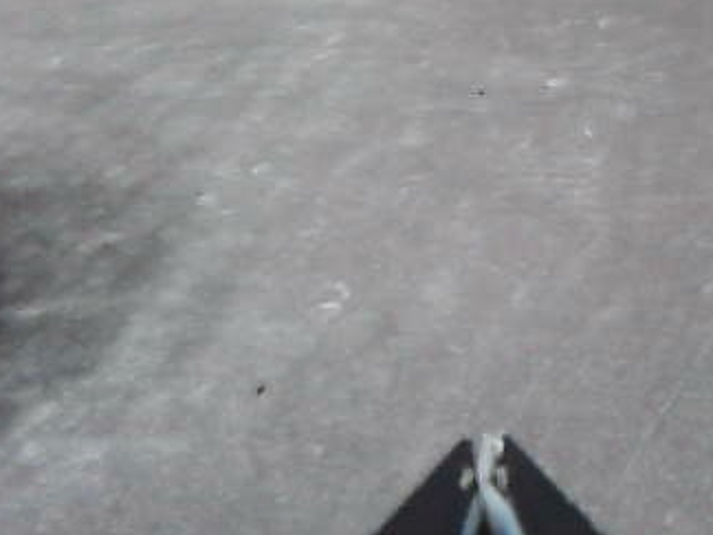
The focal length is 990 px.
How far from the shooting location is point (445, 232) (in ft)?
1.318

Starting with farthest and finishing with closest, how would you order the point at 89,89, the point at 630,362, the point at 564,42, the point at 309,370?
the point at 89,89, the point at 564,42, the point at 309,370, the point at 630,362

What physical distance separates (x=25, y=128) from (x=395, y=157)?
22.4cm

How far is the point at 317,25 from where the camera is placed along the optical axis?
637mm

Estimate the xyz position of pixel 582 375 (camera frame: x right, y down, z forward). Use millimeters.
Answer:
(72, 35, 313)

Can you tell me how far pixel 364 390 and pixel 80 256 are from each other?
169 mm

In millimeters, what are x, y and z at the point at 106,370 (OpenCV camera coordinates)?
(-87, 37, 367)

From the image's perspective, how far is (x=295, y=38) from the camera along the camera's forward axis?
0.623 m

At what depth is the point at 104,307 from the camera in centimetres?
40.3

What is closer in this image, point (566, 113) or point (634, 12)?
point (566, 113)

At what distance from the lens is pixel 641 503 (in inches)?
10.44

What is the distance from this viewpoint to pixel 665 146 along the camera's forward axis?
0.427 metres

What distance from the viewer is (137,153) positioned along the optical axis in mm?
520

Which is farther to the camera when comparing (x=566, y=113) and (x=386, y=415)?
(x=566, y=113)

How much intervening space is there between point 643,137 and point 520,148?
0.184 ft

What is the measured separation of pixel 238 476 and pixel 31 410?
0.090 metres

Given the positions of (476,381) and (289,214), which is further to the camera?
(289,214)

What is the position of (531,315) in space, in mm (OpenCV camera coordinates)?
(61, 17, 344)

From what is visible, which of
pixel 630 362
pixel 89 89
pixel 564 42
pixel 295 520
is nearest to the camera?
pixel 295 520

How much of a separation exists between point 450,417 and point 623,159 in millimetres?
171

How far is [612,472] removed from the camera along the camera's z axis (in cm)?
27.6

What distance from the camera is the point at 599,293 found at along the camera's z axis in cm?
34.7

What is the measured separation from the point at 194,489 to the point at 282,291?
10.2 centimetres
